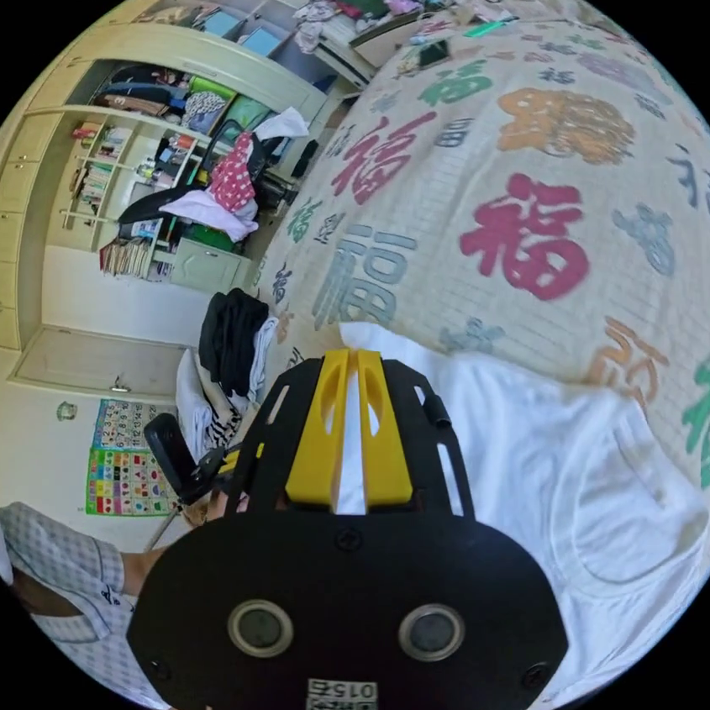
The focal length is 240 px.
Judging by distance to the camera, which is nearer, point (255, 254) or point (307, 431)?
point (307, 431)

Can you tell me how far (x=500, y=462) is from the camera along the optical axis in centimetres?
14.7

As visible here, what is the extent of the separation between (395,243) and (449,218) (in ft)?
0.218

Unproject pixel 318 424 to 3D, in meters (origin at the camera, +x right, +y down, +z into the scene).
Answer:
(-0.013, 0.024, 0.079)

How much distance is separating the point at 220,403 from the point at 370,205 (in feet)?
1.458

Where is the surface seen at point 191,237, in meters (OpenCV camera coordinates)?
(-1.229, -0.891, 1.411)

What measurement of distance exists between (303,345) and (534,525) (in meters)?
0.332

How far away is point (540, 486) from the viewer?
0.122m

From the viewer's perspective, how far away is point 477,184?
182mm

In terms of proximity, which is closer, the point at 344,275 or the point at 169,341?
the point at 344,275

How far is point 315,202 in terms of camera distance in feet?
1.310

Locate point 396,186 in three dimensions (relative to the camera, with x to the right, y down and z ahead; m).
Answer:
(0.052, -0.213, 0.254)

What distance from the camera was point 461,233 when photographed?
0.193 m

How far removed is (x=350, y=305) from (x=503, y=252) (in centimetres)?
17.6

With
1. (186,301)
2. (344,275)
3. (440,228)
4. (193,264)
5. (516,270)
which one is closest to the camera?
(516,270)

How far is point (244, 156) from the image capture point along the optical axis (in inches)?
21.37

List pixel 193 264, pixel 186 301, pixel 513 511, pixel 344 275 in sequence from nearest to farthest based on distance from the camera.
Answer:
1. pixel 513 511
2. pixel 344 275
3. pixel 193 264
4. pixel 186 301

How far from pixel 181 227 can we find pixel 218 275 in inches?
19.51

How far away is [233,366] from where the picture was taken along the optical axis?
370 mm

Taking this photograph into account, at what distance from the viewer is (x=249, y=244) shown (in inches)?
72.57

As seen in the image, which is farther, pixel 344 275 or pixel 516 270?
pixel 344 275

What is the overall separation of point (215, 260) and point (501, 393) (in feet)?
6.488

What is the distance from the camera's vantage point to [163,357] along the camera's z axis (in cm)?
187.3
